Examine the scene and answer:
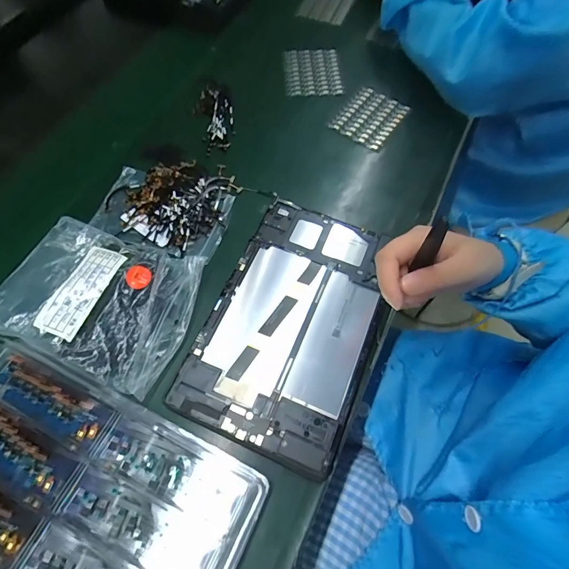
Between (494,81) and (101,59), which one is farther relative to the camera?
(101,59)

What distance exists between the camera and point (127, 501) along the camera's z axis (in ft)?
0.912

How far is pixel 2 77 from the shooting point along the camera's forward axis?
0.974 meters

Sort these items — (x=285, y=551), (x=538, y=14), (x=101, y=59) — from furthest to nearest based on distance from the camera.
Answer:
(x=101, y=59) > (x=538, y=14) > (x=285, y=551)

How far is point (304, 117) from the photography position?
1.630ft

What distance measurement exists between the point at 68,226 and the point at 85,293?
92 millimetres

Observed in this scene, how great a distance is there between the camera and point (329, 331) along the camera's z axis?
1.118ft

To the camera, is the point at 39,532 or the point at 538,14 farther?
the point at 538,14

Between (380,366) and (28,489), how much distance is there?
367mm

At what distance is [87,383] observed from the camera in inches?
12.97

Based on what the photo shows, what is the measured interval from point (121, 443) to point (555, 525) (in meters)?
0.320

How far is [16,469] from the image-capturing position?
0.939ft

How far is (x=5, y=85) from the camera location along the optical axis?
0.992m

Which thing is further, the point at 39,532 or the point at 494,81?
the point at 494,81

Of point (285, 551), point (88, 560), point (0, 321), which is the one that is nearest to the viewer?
point (88, 560)

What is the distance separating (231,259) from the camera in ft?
1.260

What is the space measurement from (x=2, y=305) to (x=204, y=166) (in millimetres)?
263

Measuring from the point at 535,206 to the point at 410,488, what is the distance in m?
0.645

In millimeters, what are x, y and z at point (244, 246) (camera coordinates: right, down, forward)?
(-42, -41, 385)

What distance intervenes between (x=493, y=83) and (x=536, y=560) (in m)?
0.493

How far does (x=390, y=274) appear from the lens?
0.834 feet

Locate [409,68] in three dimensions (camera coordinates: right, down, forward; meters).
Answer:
(0.183, -0.315, 0.528)

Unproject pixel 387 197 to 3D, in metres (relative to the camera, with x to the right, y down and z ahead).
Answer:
(0.126, -0.106, 0.442)
